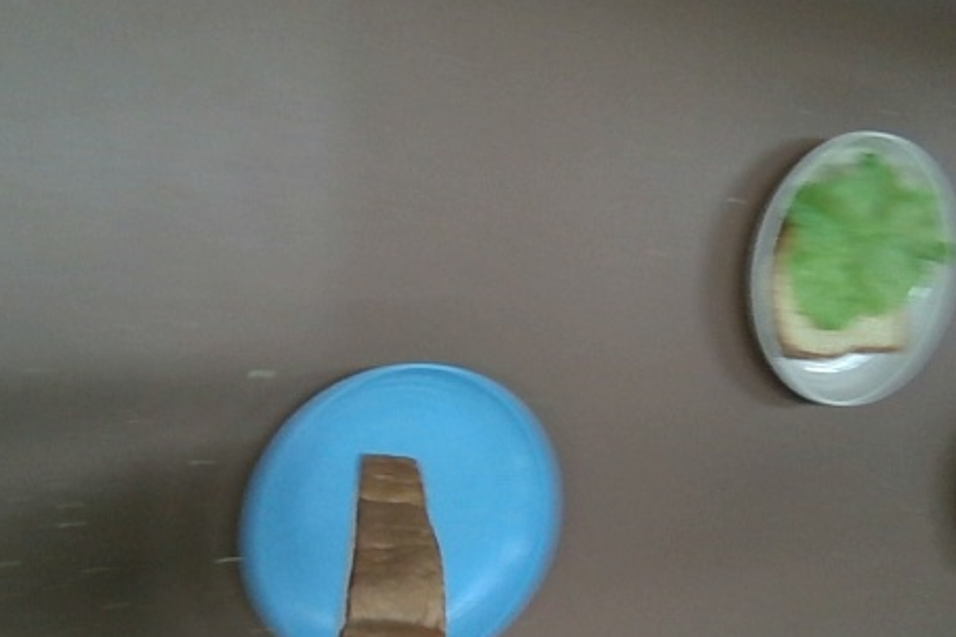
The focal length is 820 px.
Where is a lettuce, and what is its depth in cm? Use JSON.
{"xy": [864, 230], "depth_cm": 60.0}
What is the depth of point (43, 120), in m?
0.402
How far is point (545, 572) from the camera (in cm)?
57.1
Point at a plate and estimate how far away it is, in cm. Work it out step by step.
Pixel: (845, 381)
Edges: (823, 401), (886, 135)
Size in pixels = √((886 − 823)² + (401 − 135)²) = 273 px
Actual size ≈ 19.9 cm
Distance from the camera = focal length × actual size ÷ size in pixels = 820 × 19.9 ÷ 273 = 59.8 cm
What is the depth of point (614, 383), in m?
0.564
